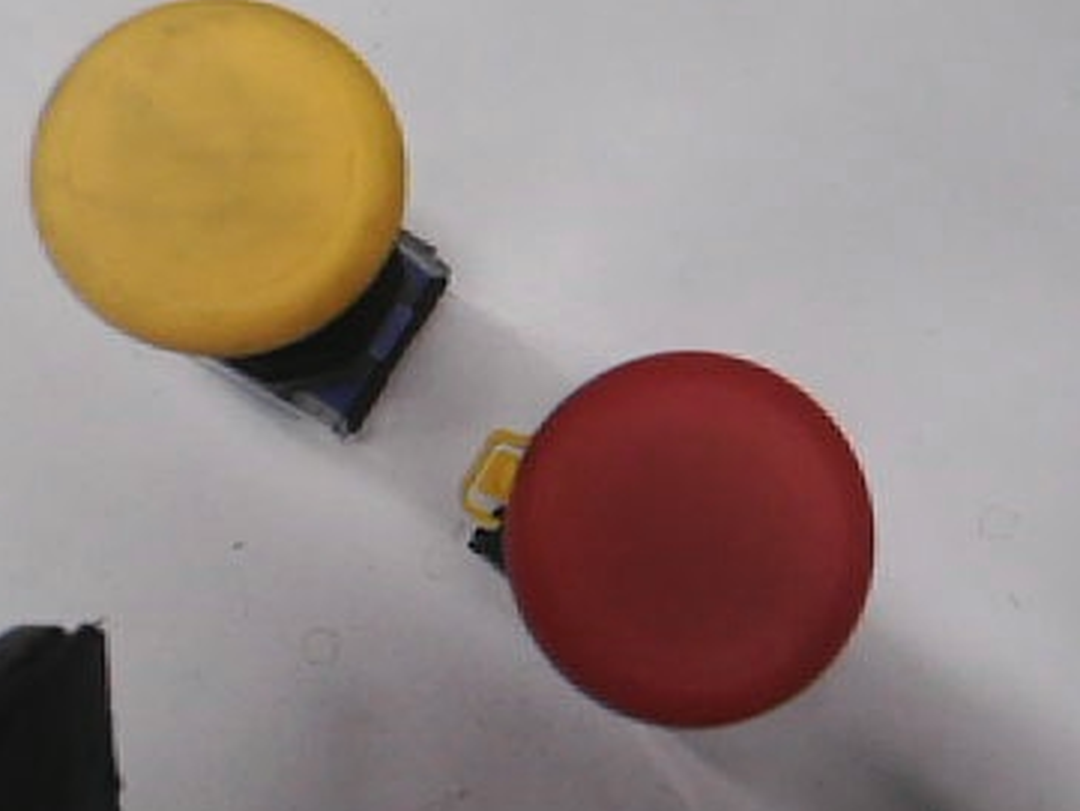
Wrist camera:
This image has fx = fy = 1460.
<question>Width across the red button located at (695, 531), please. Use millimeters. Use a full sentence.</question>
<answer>To grasp the red button located at (695, 531), the gripper must open about 39 mm.</answer>
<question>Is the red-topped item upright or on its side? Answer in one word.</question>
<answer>Upright</answer>
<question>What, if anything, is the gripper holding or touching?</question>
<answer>Nothing that can be seen</answer>
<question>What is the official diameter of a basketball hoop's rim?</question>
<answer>18 inches (about 46 cm)</answer>
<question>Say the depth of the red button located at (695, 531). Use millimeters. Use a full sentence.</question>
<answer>Relative to the camera, the red button located at (695, 531) sits at a depth of 150 mm.</answer>
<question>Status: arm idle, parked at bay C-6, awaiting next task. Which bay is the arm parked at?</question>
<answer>Bay C-6</answer>
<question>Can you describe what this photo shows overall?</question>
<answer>Two round-topped push buttons, one yellow and one red, sit on a pale, lightly marked surface. Dark parts of their bases stick out from under the caps, and a small yellow piece shows beside the red one. A black shape, probably part of the gripper, is at the lower left edge.</answer>
